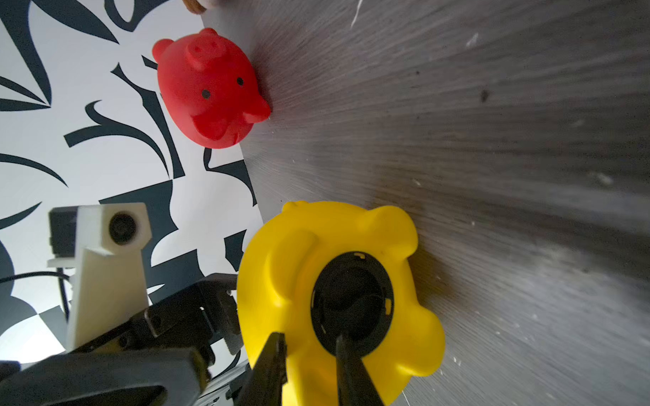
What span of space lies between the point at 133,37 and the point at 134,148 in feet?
0.63

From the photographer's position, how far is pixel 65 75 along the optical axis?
0.41 meters

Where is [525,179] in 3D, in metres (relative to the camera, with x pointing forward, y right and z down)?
(0.081, 0.067, -0.007)

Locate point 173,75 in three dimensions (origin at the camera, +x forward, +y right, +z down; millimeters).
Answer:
(229, -146, -114)

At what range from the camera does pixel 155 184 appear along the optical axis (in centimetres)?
50.4

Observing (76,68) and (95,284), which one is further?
(76,68)

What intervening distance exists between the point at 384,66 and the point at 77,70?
577 mm

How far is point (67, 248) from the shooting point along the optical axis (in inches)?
5.39

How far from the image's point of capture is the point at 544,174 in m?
0.08

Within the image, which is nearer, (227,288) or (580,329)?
(580,329)

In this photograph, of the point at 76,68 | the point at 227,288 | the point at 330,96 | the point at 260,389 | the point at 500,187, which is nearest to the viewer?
the point at 260,389

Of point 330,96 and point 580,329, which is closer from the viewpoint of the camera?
point 580,329

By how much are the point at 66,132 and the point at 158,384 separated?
21.92 inches

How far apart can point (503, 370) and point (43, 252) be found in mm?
705

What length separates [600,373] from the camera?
0.08 metres

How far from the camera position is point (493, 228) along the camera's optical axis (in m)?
0.10

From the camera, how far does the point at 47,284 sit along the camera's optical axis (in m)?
0.46

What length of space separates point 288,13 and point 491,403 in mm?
261

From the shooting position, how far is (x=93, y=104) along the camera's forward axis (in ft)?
1.42

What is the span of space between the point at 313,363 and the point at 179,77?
10.02 inches

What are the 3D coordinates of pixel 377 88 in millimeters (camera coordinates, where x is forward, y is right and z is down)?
(126, 27, -55)

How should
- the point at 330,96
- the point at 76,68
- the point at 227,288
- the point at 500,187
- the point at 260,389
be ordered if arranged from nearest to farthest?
the point at 260,389
the point at 500,187
the point at 330,96
the point at 227,288
the point at 76,68

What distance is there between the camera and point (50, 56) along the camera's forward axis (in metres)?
0.40
